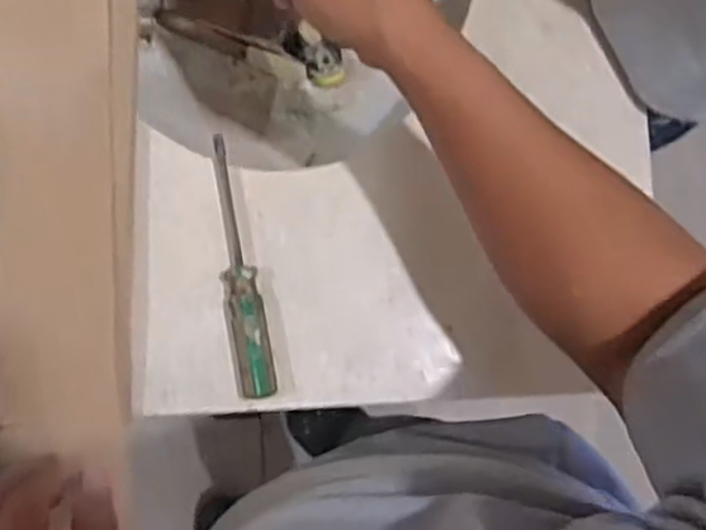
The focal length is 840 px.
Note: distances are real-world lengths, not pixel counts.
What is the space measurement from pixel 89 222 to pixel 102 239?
0.014m

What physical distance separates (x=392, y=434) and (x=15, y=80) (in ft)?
1.172

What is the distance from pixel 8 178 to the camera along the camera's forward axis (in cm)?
56.7

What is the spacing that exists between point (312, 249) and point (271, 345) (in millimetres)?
73

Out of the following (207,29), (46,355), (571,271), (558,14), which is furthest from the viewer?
(207,29)

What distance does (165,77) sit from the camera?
717mm

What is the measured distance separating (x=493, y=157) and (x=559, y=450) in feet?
0.789

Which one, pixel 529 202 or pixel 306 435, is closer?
pixel 529 202

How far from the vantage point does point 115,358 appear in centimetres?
55.5

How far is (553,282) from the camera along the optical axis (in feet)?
1.469

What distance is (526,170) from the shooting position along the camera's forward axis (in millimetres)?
441

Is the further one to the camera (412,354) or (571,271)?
(412,354)

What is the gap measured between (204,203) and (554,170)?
257 millimetres

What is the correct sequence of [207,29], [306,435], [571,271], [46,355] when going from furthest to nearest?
1. [306,435]
2. [207,29]
3. [46,355]
4. [571,271]

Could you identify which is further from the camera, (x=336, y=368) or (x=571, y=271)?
(x=336, y=368)

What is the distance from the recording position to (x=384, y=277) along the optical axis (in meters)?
0.595

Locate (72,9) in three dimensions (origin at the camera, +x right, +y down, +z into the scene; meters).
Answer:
(-0.193, -0.176, 0.578)

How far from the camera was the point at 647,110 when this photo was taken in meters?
0.620

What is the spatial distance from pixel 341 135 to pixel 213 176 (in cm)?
14.0

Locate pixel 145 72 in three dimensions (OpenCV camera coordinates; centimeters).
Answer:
(-17.6, -16.2, 71.0)

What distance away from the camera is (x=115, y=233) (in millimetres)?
567

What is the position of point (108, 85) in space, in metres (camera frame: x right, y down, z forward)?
(-0.167, -0.123, 0.574)

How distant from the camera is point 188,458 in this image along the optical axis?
1.361 meters
